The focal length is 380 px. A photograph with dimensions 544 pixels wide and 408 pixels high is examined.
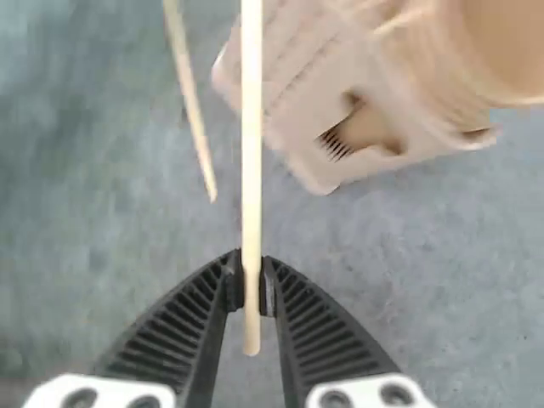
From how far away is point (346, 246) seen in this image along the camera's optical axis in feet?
1.099

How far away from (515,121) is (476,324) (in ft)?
0.748

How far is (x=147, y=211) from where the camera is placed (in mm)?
284

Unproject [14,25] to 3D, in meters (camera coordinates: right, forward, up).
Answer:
(-0.187, 0.267, 0.126)

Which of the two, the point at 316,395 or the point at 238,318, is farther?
the point at 238,318

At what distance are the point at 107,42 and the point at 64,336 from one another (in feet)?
0.697

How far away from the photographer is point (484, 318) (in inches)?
14.73

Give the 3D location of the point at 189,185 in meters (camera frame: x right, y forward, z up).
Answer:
(-0.070, 0.296, 0.014)

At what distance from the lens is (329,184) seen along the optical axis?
30.2 centimetres

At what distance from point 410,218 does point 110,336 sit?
0.887ft

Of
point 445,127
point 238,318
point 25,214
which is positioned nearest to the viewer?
point 445,127

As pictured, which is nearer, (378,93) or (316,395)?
(316,395)

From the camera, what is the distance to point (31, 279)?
255 millimetres

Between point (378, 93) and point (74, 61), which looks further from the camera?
point (74, 61)

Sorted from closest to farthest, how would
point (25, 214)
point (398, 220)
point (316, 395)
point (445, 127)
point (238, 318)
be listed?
point (316, 395) → point (445, 127) → point (25, 214) → point (238, 318) → point (398, 220)

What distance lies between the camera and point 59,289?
0.853ft

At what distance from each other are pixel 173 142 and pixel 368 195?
17.5 centimetres

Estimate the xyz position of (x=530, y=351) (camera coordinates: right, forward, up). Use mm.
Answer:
(255, 390, -150)

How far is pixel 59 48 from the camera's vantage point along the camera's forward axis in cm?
27.6

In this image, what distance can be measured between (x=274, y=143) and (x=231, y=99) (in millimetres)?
48

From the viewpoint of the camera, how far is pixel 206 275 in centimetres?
11.7

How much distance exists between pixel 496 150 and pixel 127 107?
370mm

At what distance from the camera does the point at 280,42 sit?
0.215 meters
